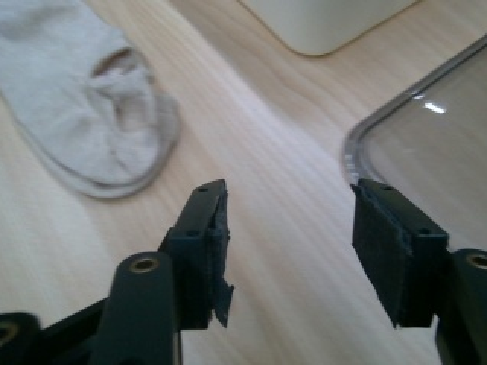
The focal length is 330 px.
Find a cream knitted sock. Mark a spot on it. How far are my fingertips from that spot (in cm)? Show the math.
Where the fingertips would meet: pixel (288, 201), depth ≈ 11.2 cm
Cream knitted sock: pixel (64, 66), depth ≈ 22.6 cm
Forward = object depth − fingertip depth = 22.6 − 11.2 = 11.4 cm
Right of the fingertips ≈ -14.5 cm
Down from the fingertips ≈ -8.6 cm
Straight-line distance = √(forward² + right² + down²) = √(11.4² + (-14.5)² + (-8.6)²) = 20.4 cm
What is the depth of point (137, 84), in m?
0.220
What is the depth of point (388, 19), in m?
0.244
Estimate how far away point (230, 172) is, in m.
0.195
